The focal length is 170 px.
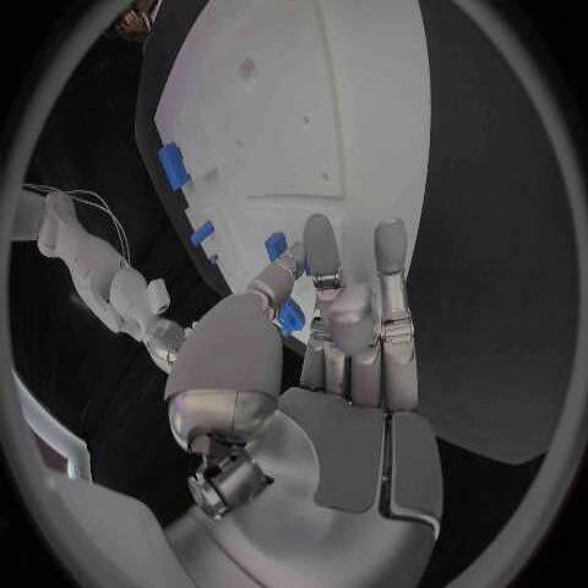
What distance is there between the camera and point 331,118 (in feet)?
0.226

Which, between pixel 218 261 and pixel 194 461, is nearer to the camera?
pixel 218 261

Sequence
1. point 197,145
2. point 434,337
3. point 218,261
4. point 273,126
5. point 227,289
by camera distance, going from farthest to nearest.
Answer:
point 227,289, point 218,261, point 197,145, point 434,337, point 273,126

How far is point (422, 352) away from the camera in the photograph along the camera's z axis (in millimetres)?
132

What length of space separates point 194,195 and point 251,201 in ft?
0.521

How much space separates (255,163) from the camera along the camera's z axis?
0.387 ft

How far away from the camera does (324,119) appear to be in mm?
71

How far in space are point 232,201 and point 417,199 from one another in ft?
0.605

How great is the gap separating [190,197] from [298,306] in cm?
25.0

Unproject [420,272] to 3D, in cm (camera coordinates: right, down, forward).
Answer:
(8.9, -1.2, 9.6)

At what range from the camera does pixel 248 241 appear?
0.210 meters

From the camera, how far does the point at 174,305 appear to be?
1069 mm

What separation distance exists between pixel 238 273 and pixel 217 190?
0.436 ft

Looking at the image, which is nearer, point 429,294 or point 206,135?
point 429,294

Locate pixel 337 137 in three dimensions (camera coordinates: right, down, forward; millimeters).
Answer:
(24, -71, 76)

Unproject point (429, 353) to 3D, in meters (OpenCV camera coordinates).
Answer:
(0.133, 0.047, 0.126)

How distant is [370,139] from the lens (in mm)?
69

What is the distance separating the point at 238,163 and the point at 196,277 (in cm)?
123.7

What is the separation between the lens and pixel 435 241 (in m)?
0.077

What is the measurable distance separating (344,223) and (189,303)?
4.039 feet

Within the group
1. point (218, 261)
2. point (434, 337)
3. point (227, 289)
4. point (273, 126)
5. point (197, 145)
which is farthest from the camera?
point (227, 289)

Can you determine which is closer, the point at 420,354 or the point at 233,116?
the point at 233,116

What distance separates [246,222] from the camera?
18.6cm
